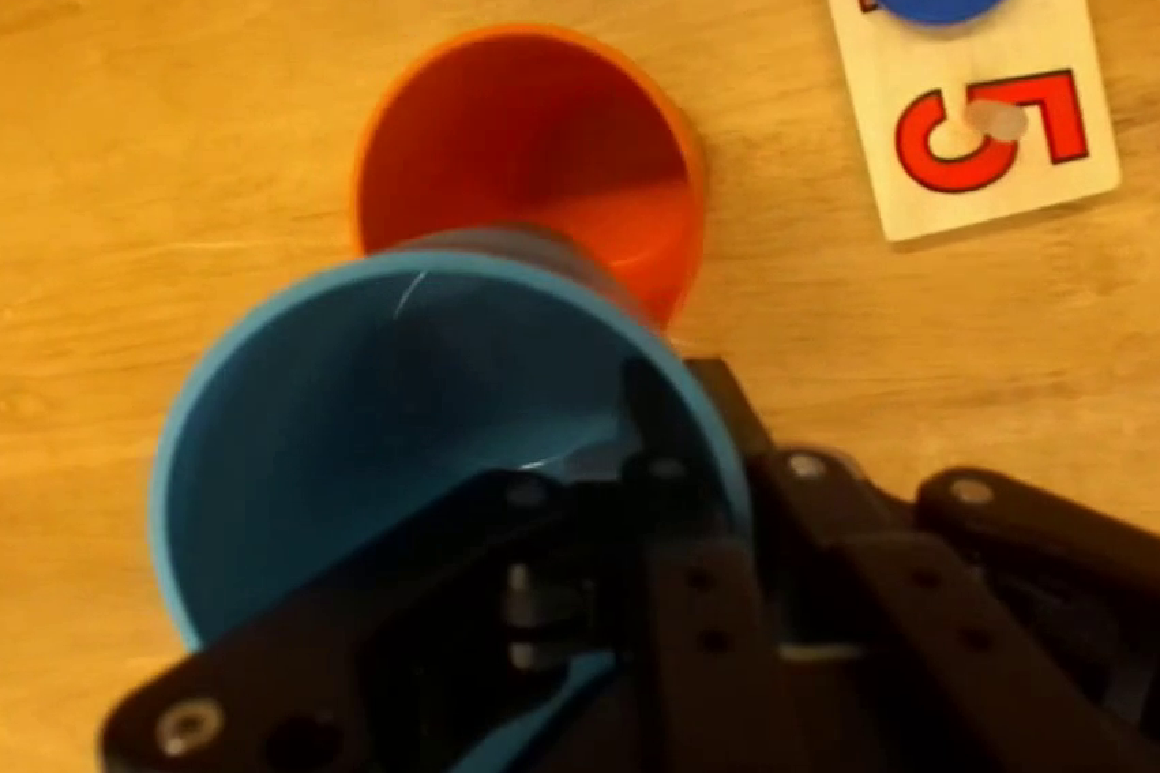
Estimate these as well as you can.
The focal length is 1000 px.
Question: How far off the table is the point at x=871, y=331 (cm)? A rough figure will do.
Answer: 0 centimetres

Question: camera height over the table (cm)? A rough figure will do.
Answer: 28 centimetres

